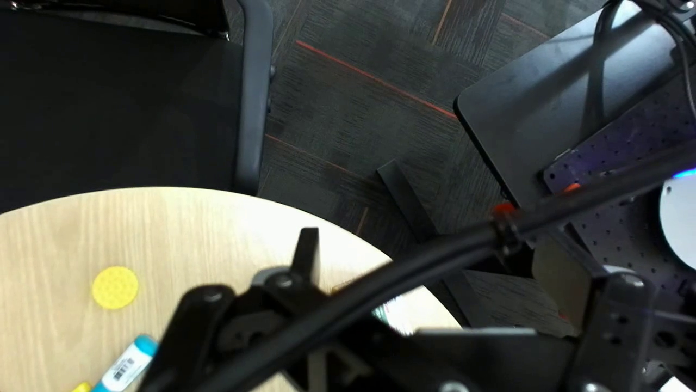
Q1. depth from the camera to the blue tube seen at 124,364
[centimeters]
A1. About 41 centimeters.

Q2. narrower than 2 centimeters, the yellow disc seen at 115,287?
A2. No.

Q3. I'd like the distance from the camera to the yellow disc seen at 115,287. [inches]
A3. About 17 inches.

